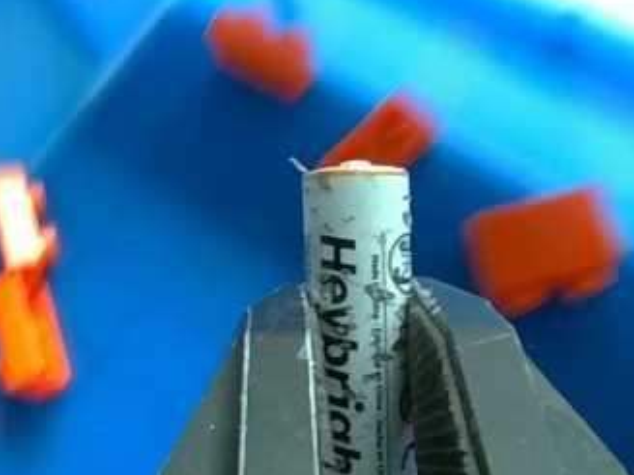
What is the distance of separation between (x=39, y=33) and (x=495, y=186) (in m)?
0.132

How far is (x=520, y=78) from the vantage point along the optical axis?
166 mm

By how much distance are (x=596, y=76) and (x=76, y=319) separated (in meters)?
0.146

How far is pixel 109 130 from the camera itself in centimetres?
23.0

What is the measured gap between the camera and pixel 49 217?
8.80 inches

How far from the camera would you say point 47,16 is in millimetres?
211

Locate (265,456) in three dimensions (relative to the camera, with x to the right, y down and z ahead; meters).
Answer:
(-0.004, 0.019, 0.065)

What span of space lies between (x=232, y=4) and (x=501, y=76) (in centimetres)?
9.3

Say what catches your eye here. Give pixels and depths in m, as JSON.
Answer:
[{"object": "battery", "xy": [358, 352], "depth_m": 0.092}]

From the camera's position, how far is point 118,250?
215 millimetres

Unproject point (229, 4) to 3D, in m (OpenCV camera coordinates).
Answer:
(-0.026, -0.070, 0.228)

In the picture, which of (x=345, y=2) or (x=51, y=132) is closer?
(x=345, y=2)

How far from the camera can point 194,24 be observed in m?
0.235

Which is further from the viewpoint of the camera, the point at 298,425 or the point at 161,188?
the point at 161,188

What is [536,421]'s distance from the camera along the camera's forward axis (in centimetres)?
6.8

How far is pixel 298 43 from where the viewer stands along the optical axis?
212mm

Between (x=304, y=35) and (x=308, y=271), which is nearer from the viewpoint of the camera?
(x=308, y=271)

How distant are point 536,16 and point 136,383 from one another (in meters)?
0.132
